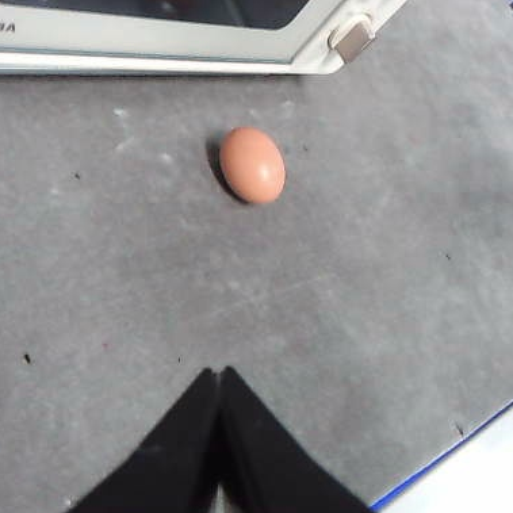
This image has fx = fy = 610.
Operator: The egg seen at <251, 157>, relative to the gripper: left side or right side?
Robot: Looks like right.
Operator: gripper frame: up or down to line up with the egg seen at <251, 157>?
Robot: It's down in the gripper's frame.
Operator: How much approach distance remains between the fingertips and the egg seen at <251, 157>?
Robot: 0.325 metres ahead.
